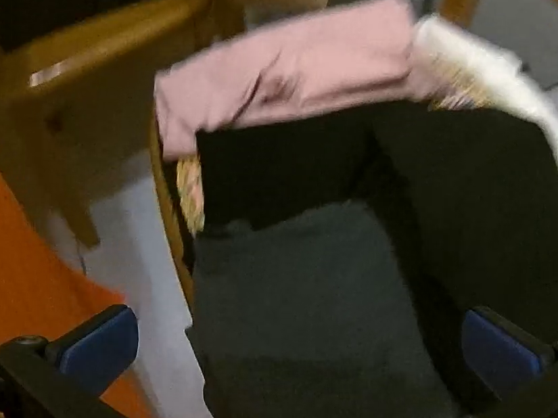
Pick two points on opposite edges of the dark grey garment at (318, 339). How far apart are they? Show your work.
True size ~ 15.2 cm
Endpoints: (203, 369), (415, 315)
Apparent size = sqrt((415 - 203)**2 + (369 - 315)**2) = 219 px
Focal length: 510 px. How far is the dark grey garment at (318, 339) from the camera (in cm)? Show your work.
Distance from the camera = focal length * true size / apparent size = 510 * 15.2 / 219 = 35.4 cm
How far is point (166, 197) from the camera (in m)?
0.48
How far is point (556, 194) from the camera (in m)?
0.39
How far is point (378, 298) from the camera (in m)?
0.34
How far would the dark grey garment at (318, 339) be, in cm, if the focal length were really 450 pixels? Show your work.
Distance from the camera = focal length * true size / apparent size = 450 * 15.2 / 219 = 31.2 cm
